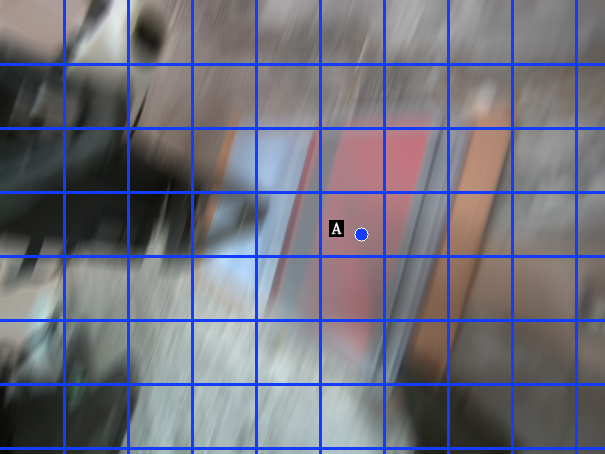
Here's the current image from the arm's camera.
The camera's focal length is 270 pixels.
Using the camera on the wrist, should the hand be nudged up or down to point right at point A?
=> Up.
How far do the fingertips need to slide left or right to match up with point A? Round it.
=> Right: 4 cm.
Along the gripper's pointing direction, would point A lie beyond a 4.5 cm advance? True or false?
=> False.
